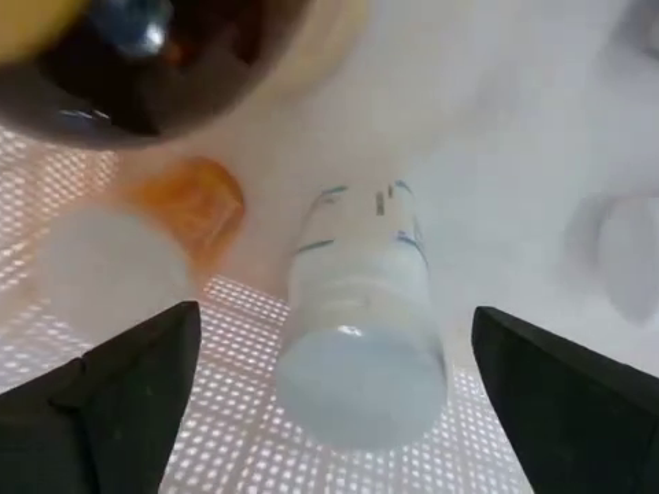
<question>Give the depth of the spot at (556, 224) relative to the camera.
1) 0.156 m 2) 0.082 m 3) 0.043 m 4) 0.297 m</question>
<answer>1</answer>
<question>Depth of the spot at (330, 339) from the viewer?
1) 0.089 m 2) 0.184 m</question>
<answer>1</answer>
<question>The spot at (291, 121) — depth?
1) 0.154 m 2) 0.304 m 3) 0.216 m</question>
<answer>1</answer>
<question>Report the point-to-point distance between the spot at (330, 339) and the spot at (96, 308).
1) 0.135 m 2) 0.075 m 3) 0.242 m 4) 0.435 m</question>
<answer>2</answer>
